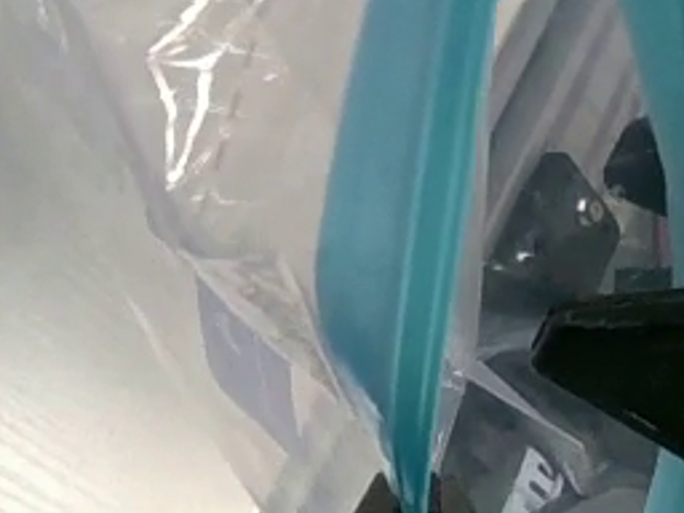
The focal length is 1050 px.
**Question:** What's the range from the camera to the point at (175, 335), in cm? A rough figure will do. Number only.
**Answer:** 38

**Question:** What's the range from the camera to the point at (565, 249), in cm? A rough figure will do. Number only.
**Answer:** 52

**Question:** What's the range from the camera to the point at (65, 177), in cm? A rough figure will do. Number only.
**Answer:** 35

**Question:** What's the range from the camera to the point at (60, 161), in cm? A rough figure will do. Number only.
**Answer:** 35

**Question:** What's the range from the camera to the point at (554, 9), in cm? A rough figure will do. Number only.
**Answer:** 53

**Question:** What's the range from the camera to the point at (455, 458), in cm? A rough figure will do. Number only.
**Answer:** 47

